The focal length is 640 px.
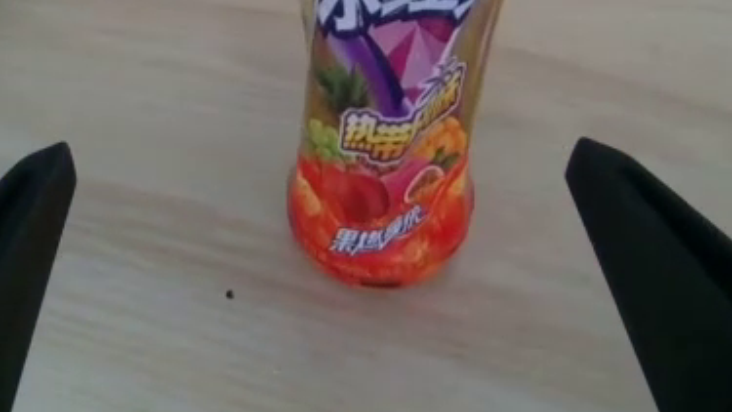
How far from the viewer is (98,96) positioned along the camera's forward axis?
11.38 inches

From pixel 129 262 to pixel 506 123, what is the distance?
172mm

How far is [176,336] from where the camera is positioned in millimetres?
207

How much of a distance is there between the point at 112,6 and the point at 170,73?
79 mm

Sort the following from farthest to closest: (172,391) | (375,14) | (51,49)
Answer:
(51,49), (172,391), (375,14)

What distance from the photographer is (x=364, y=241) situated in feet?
0.649

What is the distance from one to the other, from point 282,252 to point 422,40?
0.114m

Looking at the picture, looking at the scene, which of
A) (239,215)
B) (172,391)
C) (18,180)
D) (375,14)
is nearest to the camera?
(18,180)

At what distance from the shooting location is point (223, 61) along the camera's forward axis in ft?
1.024

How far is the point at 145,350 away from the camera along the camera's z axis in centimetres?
20.3

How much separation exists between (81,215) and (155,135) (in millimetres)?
53

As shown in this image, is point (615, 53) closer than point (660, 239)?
No

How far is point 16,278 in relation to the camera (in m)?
0.087

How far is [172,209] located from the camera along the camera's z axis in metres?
0.244

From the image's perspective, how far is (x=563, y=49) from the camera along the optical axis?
1.090 feet

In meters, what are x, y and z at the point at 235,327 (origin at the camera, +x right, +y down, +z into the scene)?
(-0.045, 0.041, 0.211)

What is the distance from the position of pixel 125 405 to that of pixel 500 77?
22.3cm

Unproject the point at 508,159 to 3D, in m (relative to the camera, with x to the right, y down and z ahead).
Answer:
(0.057, -0.019, 0.275)

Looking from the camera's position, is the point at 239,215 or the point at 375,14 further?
the point at 239,215

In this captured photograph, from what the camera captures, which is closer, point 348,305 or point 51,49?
point 348,305

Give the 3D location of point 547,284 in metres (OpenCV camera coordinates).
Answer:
(0.062, 0.028, 0.233)

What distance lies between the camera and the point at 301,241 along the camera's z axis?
0.713 feet

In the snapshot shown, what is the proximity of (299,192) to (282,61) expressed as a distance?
0.427 ft
